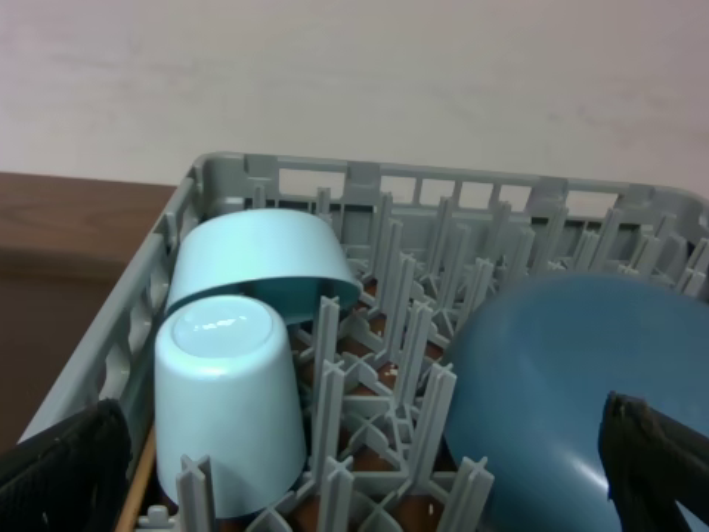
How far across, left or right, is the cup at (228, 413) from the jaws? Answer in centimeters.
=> left by 5.2 cm
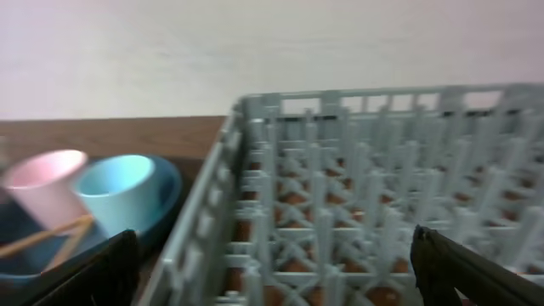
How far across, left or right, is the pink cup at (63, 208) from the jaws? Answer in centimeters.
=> left by 23.0 cm
